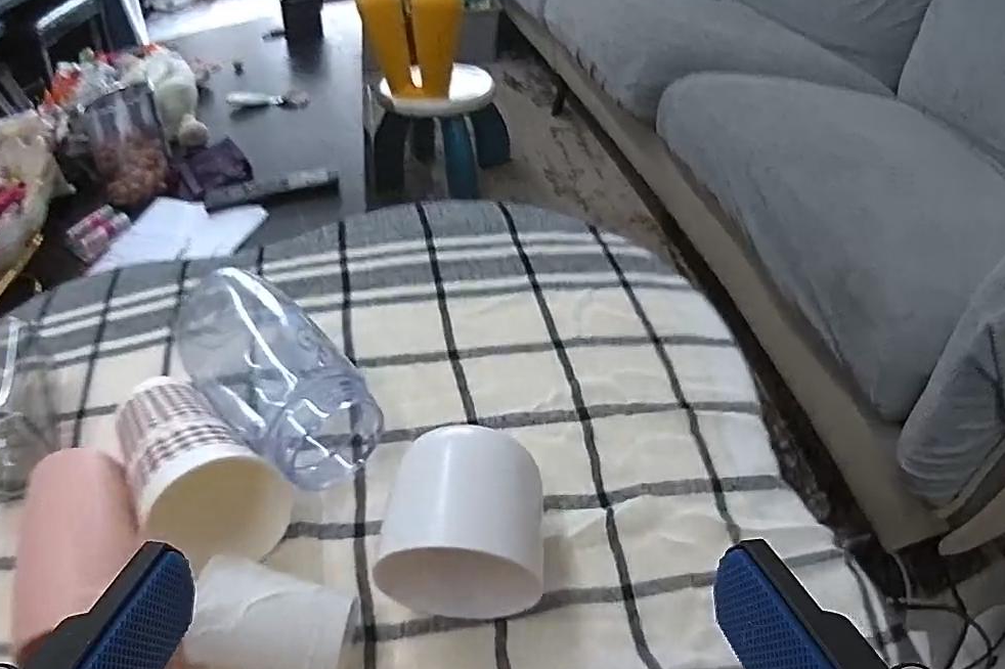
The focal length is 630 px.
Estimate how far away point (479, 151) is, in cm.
141.5
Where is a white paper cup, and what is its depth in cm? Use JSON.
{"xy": [457, 551], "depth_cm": 21.5}
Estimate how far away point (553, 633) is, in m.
0.250
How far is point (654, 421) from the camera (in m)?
0.324
